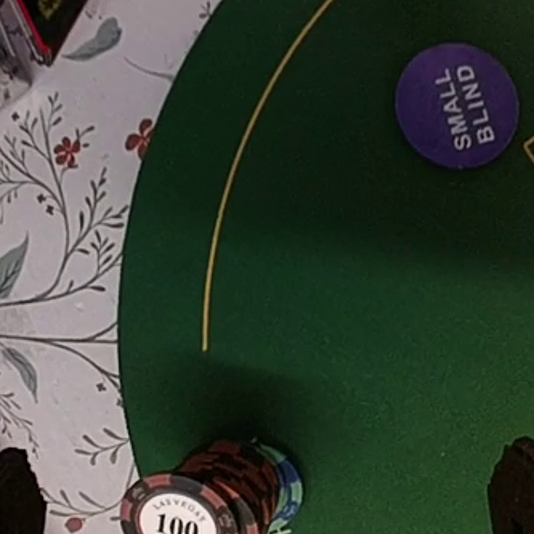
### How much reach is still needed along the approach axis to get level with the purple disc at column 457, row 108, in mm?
122 millimeters.

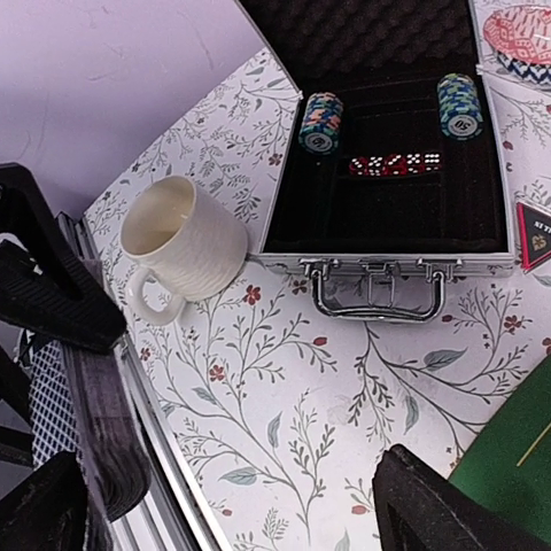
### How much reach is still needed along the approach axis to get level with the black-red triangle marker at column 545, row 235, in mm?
153 millimeters.

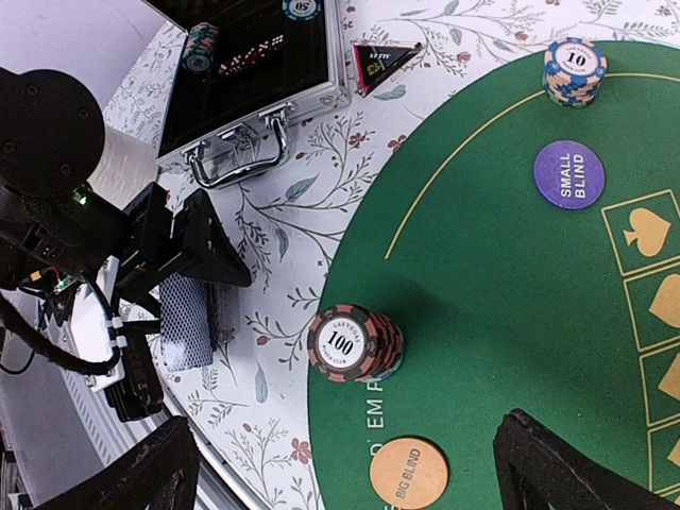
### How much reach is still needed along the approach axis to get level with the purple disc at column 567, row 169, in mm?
131 millimeters.

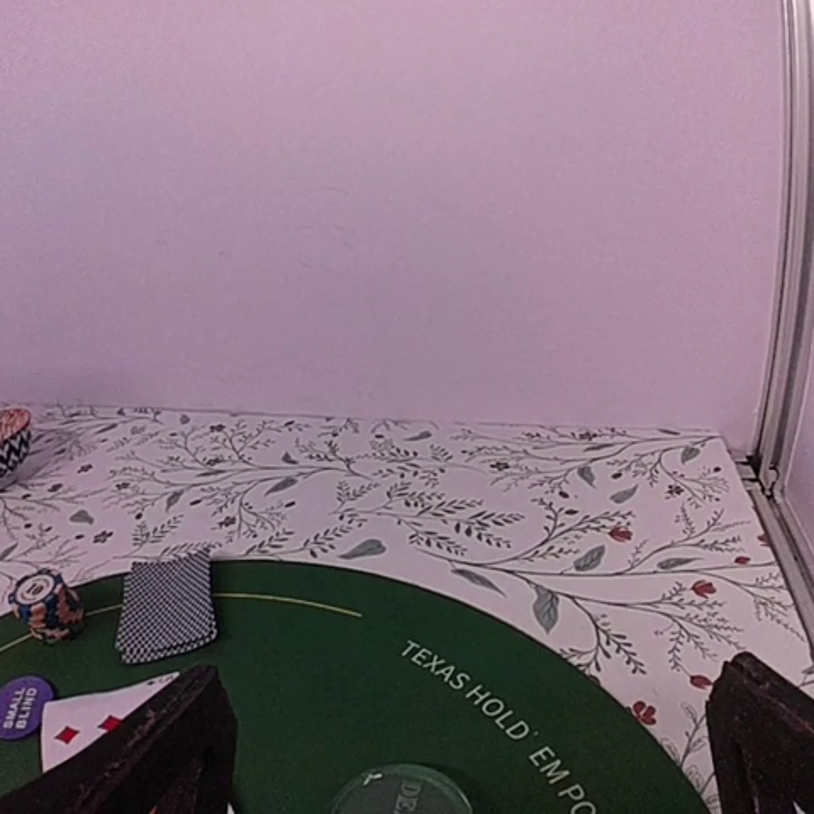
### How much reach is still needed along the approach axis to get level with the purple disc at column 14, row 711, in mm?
65 millimeters.

